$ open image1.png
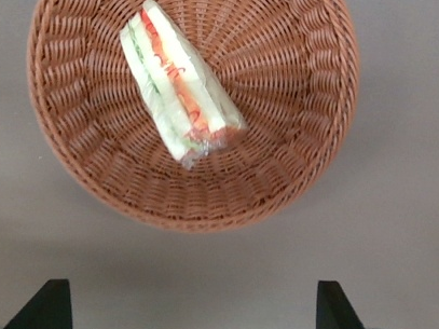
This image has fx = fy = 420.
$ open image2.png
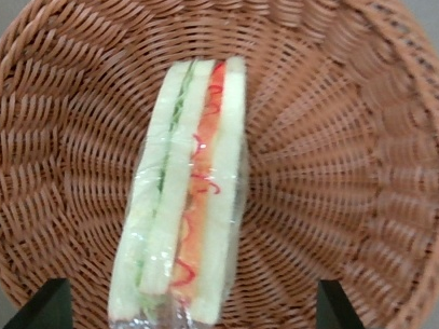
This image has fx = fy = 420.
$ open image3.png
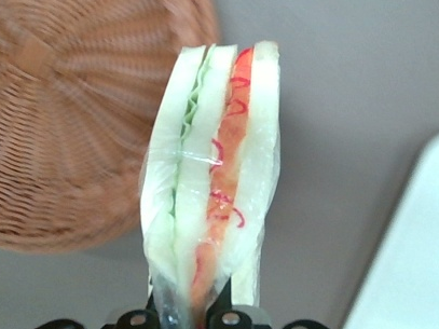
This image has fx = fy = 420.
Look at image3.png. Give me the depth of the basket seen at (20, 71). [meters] 0.333 m
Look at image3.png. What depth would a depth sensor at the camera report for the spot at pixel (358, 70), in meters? 0.319 m
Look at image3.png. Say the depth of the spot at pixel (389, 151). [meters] 0.333 m
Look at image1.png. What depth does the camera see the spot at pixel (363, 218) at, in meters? 0.471 m
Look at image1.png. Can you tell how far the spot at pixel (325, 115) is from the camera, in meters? 0.386 m
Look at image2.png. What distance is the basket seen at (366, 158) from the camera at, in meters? 0.269 m
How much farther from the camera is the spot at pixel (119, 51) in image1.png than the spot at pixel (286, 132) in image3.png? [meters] 0.059 m
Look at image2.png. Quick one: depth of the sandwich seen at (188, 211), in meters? 0.196 m
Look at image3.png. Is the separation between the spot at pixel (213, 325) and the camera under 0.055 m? nope
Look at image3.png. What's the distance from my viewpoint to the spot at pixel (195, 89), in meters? 0.177 m
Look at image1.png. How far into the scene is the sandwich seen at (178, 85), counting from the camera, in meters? 0.324 m
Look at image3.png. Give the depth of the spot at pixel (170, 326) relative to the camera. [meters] 0.129 m
